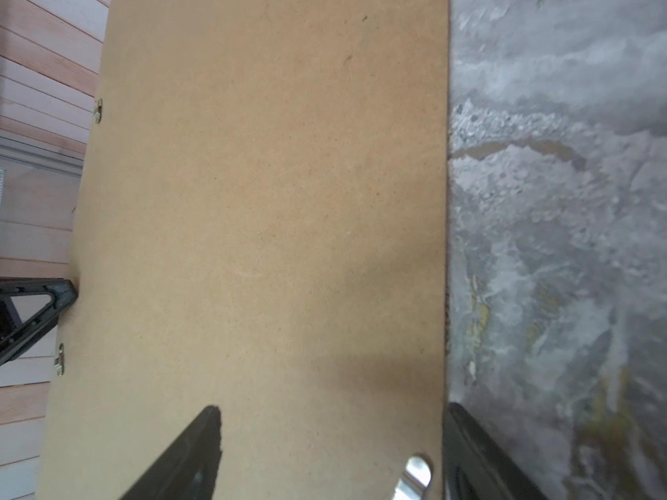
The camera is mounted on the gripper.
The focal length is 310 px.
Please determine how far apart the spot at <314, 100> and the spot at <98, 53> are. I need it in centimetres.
Close to 48.1 centimetres.
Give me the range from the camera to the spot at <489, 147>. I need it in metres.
I'd say 0.099 metres.
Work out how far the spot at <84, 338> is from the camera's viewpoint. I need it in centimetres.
Its depth is about 23.0 centimetres.
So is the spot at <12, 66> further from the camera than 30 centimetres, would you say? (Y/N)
Y
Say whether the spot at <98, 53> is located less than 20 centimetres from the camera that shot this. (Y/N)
N
